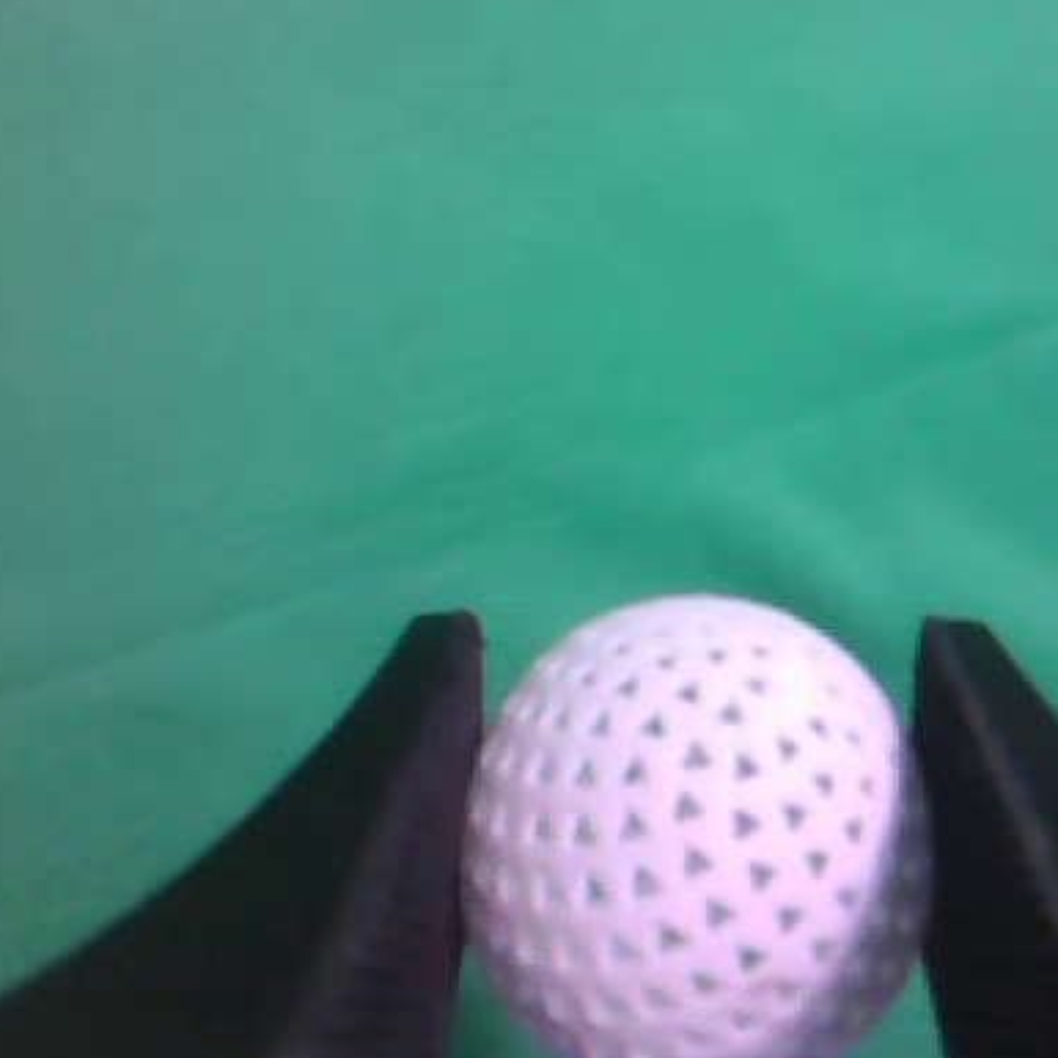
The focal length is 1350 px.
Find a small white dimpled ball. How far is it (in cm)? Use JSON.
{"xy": [699, 831], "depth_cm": 9.6}
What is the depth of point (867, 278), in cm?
21.9
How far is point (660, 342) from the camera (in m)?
0.22
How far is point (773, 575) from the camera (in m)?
0.22
